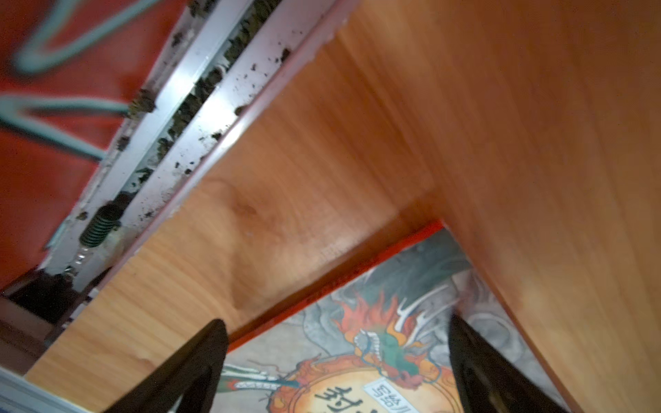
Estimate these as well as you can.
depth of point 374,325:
0.096 m.
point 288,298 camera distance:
0.100 m.
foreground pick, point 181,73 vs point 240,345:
Point 181,73.
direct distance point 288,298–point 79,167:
0.100 m.
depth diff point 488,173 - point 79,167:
-0.025 m.
